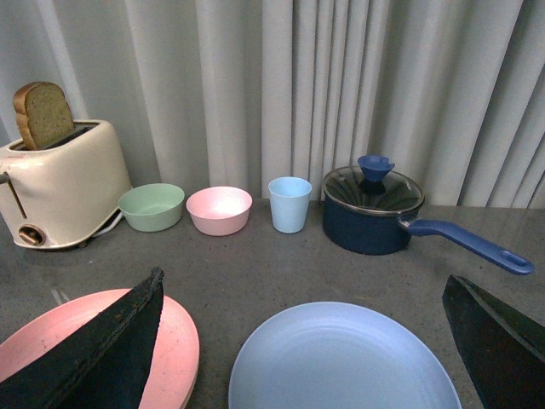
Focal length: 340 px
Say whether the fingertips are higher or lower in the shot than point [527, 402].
Higher.
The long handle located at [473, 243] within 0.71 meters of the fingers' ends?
Yep.
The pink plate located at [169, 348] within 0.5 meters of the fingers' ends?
Yep.
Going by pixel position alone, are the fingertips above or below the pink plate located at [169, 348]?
Above.
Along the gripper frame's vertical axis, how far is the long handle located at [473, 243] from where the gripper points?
Down by 0.185 meters.
